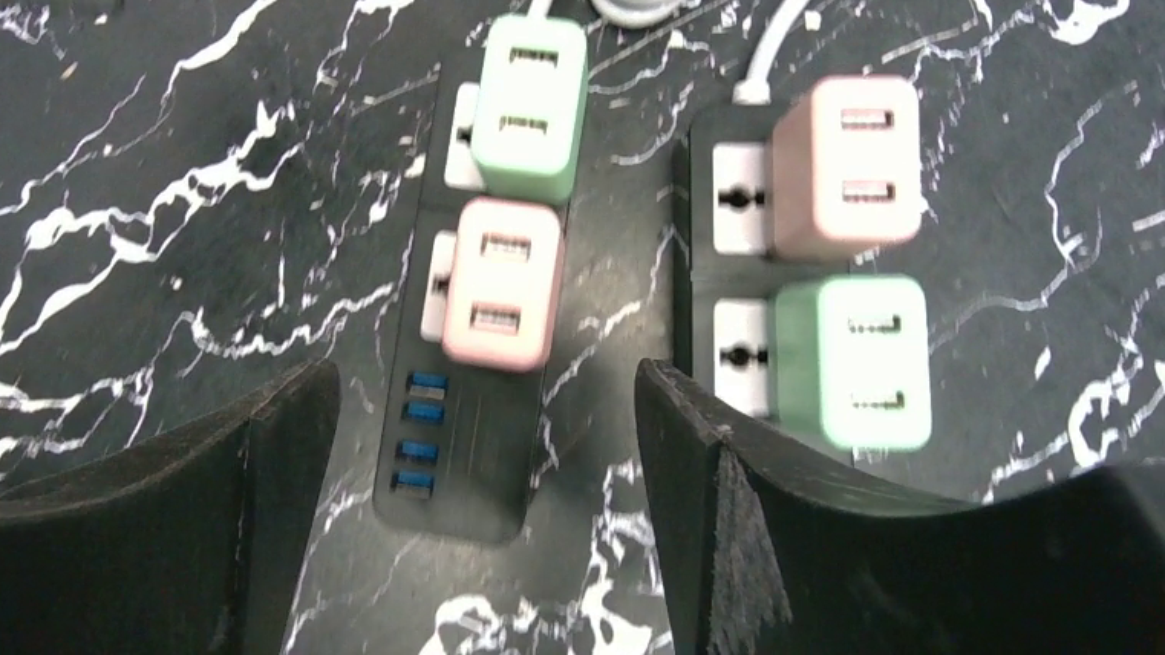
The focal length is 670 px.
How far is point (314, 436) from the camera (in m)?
0.13
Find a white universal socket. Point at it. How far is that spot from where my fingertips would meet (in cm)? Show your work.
Where the fingertips would meet: at (481, 373), depth ≈ 14.9 cm
White universal socket: at (743, 225), depth ≈ 20.5 cm
Forward = object depth − fingertip depth = 20.5 − 14.9 = 5.6 cm
Right of the fingertips ≈ 7.8 cm
Down from the fingertips ≈ -3.9 cm
Distance = √(forward² + right² + down²) = √(5.6² + 7.8² + (-3.9)²) = 10.4 cm
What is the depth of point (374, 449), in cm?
23.9
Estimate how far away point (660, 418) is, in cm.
12.0
